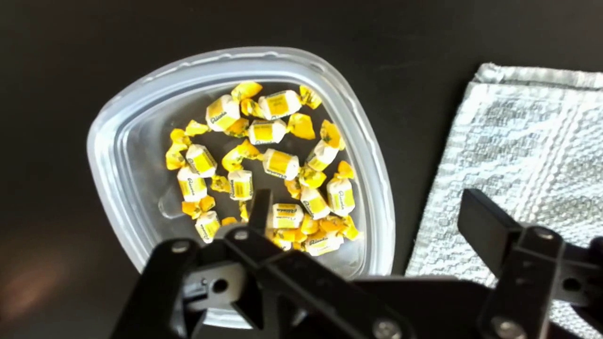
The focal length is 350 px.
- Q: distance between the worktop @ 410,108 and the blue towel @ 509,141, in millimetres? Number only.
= 61
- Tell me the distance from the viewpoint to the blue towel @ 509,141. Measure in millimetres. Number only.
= 206
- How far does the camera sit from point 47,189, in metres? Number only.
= 0.293
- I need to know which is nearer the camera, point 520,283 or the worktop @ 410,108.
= point 520,283
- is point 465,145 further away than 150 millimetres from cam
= yes
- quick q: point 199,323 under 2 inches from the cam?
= no
